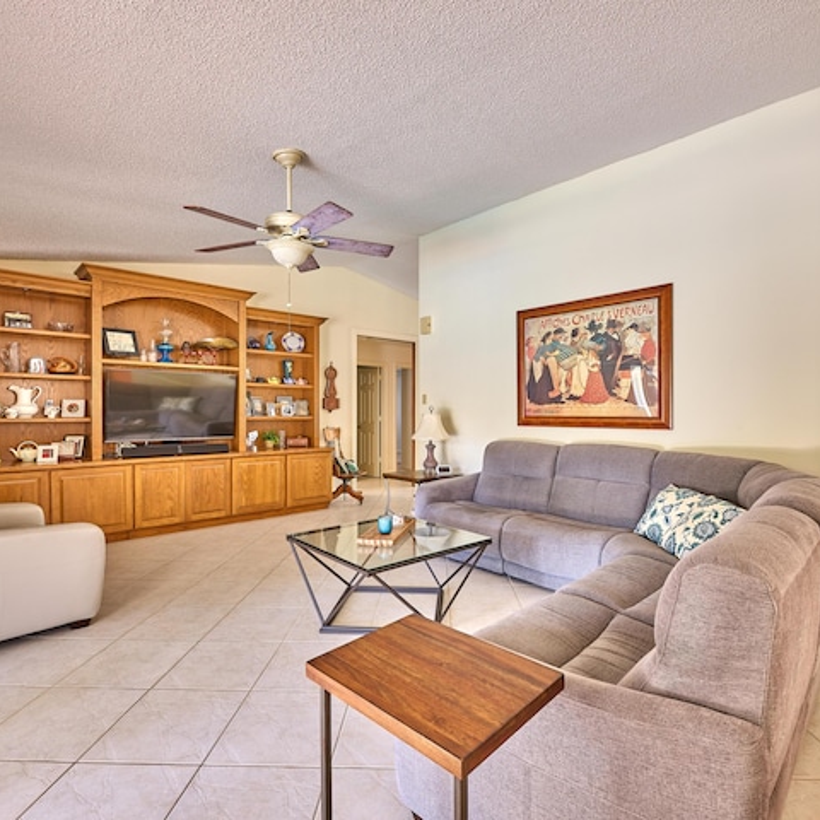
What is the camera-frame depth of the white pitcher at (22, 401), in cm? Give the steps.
Edge pixels: (24, 386), (24, 418)
Physical size parallel to the image plane ~ 26.8 cm
Size in the image = 418 - 386 = 32 px
Focal length ~ 490 px
Depth = focal length * physical size / size in the image = 490 * 26.8 / 32 = 410.4 cm
